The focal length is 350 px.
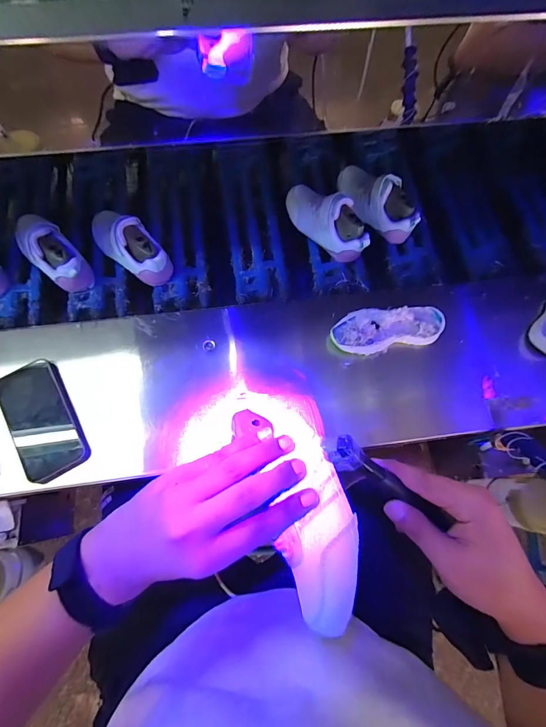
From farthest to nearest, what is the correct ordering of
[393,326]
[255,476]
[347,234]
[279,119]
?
[279,119] → [347,234] → [393,326] → [255,476]

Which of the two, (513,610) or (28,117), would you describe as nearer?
(513,610)

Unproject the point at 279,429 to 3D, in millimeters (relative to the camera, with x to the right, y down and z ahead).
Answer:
(5, 54, 286)

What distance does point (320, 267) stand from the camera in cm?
63.3

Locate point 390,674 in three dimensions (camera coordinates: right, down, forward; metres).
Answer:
(0.107, 0.282, 0.317)

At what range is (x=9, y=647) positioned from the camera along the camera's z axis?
0.844 ft

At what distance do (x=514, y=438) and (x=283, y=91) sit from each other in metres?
0.958

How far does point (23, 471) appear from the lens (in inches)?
18.57

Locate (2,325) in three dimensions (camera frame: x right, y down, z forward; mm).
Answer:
(-453, -63, 586)

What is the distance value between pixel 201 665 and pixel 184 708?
63mm

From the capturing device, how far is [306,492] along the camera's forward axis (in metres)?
0.249

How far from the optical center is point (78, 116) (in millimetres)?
1176

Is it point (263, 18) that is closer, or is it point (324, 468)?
point (324, 468)

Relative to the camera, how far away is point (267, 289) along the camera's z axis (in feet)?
2.020

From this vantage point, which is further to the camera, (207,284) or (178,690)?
(207,284)

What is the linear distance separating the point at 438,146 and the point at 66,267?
0.800m

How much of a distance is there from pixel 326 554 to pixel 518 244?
0.740 meters

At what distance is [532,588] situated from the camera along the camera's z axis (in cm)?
26.5

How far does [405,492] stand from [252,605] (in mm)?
258

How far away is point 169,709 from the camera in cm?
29.6

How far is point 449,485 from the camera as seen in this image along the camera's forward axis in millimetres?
282

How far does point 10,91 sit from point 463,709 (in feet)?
5.382

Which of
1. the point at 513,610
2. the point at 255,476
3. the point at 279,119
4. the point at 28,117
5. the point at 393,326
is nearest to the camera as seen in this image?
the point at 255,476
